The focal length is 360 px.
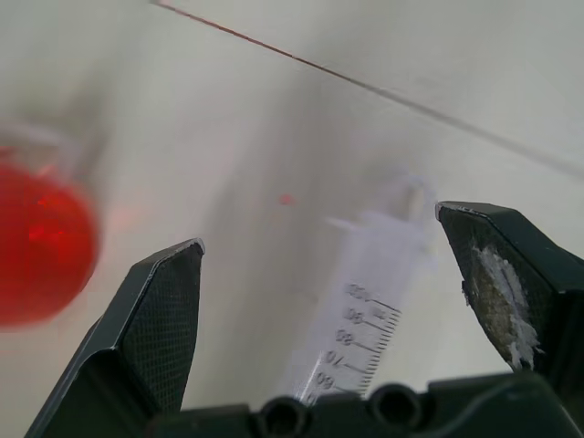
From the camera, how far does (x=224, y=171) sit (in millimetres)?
178

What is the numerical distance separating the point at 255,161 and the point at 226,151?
0.61 inches

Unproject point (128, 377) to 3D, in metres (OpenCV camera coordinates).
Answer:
(-0.027, 0.027, 0.060)

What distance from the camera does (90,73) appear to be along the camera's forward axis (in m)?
0.198

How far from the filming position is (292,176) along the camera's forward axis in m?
0.175

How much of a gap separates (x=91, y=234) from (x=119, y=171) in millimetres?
35

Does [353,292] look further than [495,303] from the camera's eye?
Yes

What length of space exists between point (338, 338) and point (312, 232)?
48 mm

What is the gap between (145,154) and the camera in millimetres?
183

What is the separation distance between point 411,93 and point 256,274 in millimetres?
121

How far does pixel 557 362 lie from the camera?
0.194ft

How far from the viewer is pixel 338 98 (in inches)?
7.34

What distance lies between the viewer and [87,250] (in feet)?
0.564

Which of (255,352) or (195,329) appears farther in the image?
(255,352)

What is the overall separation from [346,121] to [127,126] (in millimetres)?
114

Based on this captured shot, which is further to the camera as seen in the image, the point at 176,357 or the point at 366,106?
the point at 366,106

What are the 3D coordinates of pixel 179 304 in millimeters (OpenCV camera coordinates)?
(-25, 19, 81)

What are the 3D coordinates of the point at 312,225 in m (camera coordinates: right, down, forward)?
(0.011, 0.003, 0.166)

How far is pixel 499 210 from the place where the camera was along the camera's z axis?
0.249 ft

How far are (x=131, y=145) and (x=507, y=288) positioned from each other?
17.7 centimetres

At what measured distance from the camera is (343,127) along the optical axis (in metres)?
0.182
